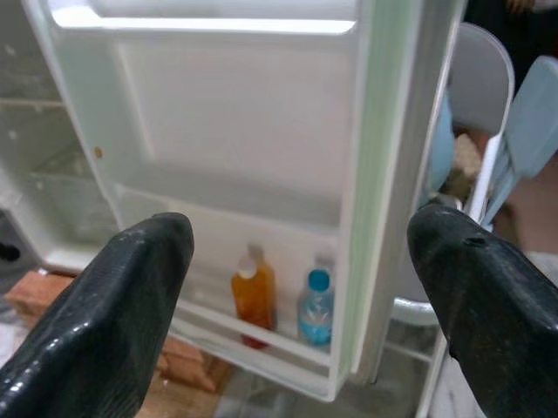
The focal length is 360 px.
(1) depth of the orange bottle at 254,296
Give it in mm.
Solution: approx. 556 mm
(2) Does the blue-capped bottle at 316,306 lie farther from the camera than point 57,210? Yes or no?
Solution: no
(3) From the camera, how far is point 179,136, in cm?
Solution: approx. 48.4 cm
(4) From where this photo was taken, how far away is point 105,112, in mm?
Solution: approx. 450 mm
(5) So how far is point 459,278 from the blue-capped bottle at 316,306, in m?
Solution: approx. 0.451 m
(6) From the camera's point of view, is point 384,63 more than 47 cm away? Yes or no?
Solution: no
